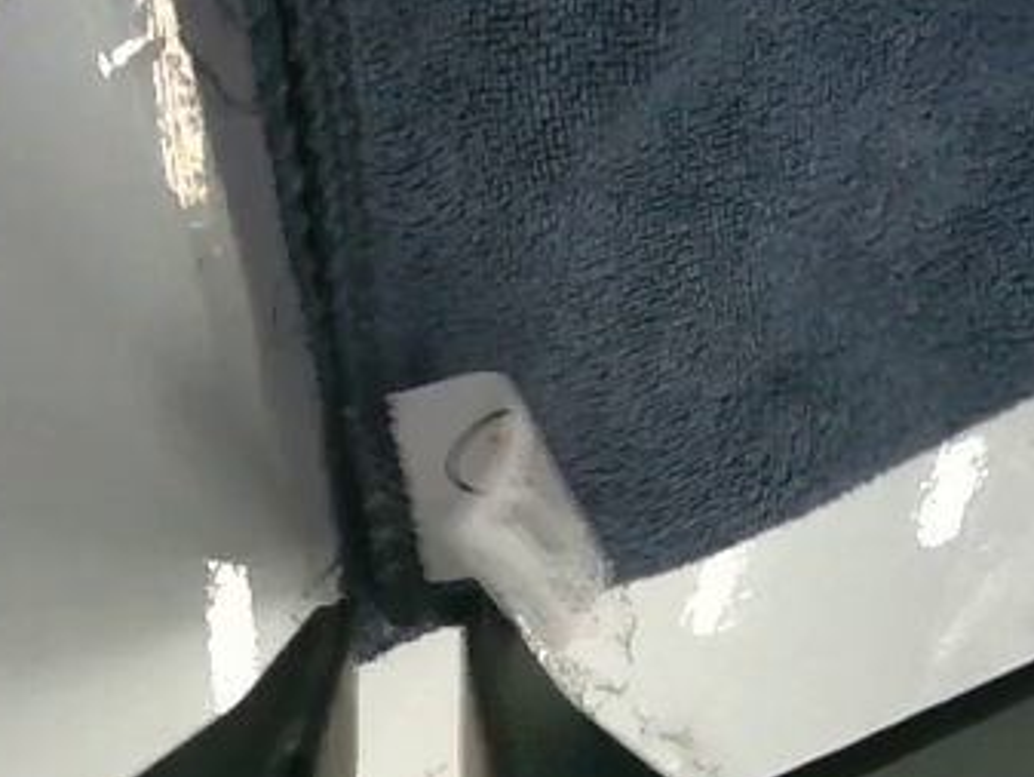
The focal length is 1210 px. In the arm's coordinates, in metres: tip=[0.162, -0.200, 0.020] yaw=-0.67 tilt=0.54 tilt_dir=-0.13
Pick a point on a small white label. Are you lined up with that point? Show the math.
Small white label: pixel (498, 517)
Going straight down, the gripper lands at: (393, 620)
Error right in the picture ≈ 0.012 m
Error up in the picture ≈ 0.014 m
Picture right, in the arm's axes = (cos(yaw), sin(yaw)) = (cos(-0.67), sin(-0.67)) = (0.784, -0.621)
Picture up, in the arm's axes = (-sin(yaw), cos(yaw)) = (0.621, 0.784)
Move = error right × picture right + error up × picture up = 0.012 × (0.784, -0.621) + 0.014 × (0.621, 0.784) = (0.018, 0.004) m
Goal = tip + move = (0.162, -0.200) + (0.018, 0.004) = (0.180, -0.196) m
Length of the move = √(0.018² + 0.004²) = 0.018 m
Lined up (within 0.02 m)? 0.018 < 0.02, so yes
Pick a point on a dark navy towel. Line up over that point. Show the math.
Dark navy towel: pixel (783, 102)
Going straight down, the gripper lands at: (393, 620)
Error right in the picture ≈ 0.053 m
Error up in the picture ≈ 0.056 m
Picture right, in the arm's axes = (cos(yaw), sin(yaw)) = (cos(-0.67), sin(-0.67)) = (0.784, -0.621)
Picture up, in the arm's axes = (-sin(yaw), cos(yaw)) = (0.621, 0.784)
Move = error right × picture right + error up × picture up = 0.053 × (0.784, -0.621) + 0.056 × (0.621, 0.784) = (0.076, 0.011) m
Goal = tip + move = (0.162, -0.200) + (0.076, 0.011) = (0.238, -0.189) m
Length of the move = √(0.076² + 0.011²) = 0.077 m
Lined up to begin with (within 0.02 m)? 0.077 ≥ 0.02, so no
